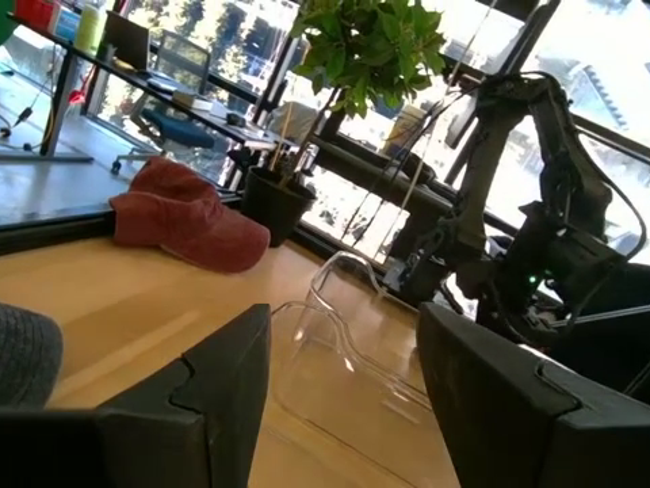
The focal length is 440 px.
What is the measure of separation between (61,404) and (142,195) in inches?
11.06

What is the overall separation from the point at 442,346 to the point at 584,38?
3615 millimetres

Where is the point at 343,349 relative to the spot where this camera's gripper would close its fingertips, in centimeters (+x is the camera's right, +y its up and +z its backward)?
(1.8, -10.5, -41.4)

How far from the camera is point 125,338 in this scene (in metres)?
0.36

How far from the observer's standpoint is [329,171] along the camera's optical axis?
1.28 metres

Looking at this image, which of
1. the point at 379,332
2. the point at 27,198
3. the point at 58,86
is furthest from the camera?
the point at 58,86

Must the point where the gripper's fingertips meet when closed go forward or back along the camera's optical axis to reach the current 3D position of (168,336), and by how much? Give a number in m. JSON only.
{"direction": "forward", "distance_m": 0.278}

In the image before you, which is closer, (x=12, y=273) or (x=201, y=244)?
(x=12, y=273)

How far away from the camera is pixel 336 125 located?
50.59 inches

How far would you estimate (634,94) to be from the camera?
296.5 centimetres

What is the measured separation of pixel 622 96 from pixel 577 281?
10.242ft

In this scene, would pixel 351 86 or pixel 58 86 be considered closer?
pixel 351 86

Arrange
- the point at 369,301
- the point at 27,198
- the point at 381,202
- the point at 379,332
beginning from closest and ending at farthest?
the point at 379,332 → the point at 369,301 → the point at 381,202 → the point at 27,198

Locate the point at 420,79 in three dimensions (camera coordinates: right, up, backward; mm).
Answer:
(128, 222, -604)

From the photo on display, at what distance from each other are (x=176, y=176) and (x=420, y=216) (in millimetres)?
743

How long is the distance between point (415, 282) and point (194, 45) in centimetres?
358.4

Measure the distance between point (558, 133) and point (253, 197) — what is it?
0.45 metres

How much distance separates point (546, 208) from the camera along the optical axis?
0.59 meters

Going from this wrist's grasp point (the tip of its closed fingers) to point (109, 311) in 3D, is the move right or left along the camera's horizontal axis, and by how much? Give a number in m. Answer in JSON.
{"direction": "left", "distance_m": 0.196}

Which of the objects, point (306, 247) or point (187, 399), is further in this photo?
point (306, 247)

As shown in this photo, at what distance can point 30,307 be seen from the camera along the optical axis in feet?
1.09

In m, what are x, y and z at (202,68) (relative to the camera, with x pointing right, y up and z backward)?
(-1.040, 1.482, -3.648)

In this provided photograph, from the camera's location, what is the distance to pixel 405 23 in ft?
1.86

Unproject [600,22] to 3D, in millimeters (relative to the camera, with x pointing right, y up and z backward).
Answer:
(1772, 1429, -2947)

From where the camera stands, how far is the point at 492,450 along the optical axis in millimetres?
69

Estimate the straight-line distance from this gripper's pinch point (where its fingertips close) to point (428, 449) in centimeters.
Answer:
37.3

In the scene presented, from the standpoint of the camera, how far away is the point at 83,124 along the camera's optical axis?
399.5 centimetres
